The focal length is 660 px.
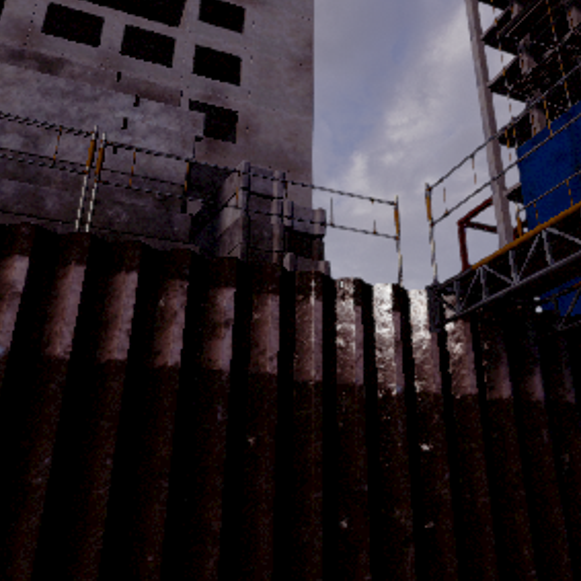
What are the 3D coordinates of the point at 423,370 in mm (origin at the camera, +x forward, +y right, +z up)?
(7672, 1567, -880)

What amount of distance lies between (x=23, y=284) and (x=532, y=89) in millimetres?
34563

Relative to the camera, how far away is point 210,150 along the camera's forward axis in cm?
3552

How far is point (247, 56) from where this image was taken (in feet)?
127

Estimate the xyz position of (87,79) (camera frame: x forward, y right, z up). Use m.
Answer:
(8.66, -2.68, 2.85)

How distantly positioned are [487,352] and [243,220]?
134 inches

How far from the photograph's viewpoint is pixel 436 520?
712 centimetres

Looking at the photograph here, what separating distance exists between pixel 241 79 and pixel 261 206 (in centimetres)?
3202

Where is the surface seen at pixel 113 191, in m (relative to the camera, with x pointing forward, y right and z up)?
(7.65, -2.01, 1.18)

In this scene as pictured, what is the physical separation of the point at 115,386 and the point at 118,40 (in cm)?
3378

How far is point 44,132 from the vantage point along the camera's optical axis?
297 inches

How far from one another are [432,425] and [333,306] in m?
1.70

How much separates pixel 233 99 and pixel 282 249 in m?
31.3

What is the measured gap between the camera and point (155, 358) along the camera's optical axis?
661cm

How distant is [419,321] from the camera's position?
7.88 meters

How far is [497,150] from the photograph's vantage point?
38.4 metres

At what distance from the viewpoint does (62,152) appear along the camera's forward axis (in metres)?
7.55

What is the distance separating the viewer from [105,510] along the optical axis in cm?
595
